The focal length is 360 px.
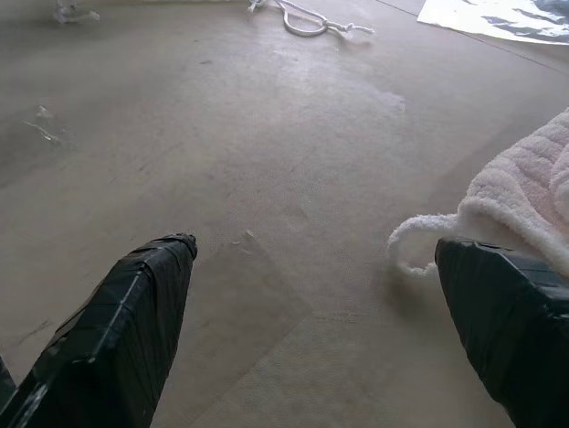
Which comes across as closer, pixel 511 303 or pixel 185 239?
pixel 511 303

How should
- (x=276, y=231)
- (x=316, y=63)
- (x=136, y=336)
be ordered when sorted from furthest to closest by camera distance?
(x=316, y=63), (x=276, y=231), (x=136, y=336)

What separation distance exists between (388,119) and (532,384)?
0.168 meters

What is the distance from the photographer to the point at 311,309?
12.6cm

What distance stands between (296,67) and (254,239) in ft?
0.471

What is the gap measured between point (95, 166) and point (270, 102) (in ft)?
0.329

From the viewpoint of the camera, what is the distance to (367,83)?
23.3 centimetres

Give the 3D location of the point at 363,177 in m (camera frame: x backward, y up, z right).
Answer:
(-0.173, 0.017, 0.037)

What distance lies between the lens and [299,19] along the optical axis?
0.289 meters

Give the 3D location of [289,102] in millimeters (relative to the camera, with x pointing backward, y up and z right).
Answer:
(-210, 65, 3)

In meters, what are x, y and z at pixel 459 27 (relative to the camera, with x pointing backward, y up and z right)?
(-0.302, 0.156, 0.147)

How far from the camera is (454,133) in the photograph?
20.4cm

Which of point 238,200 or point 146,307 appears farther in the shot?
point 238,200

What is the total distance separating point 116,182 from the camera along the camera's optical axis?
0.516 feet

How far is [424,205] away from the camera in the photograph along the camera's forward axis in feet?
0.532

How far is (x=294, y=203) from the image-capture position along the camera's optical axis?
0.520ft

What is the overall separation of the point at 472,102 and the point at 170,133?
184mm

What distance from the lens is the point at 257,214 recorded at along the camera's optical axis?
0.153 metres

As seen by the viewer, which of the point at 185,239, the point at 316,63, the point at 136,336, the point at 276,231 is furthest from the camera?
the point at 316,63

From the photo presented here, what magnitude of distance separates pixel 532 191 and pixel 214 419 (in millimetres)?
142

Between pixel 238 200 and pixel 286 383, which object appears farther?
pixel 238 200

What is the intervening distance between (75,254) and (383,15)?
304 mm

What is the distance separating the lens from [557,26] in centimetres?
31.1
